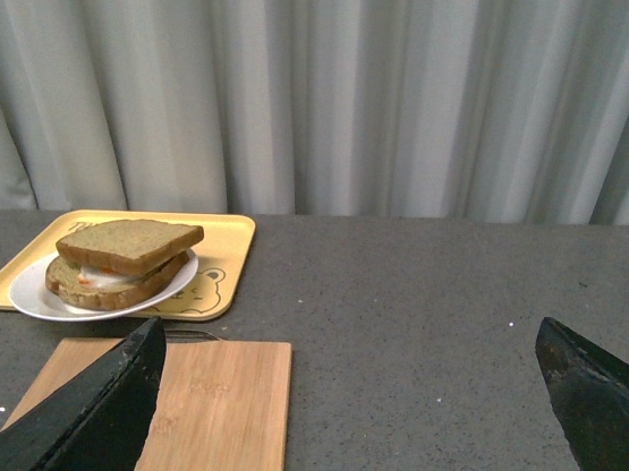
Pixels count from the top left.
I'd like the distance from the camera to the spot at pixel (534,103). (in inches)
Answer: About 24.8 in
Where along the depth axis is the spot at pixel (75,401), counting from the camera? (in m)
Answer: About 0.071 m
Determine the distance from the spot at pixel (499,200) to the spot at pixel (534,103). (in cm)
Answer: About 15.9 cm
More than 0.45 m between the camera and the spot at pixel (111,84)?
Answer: Yes
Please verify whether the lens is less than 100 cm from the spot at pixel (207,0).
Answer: Yes
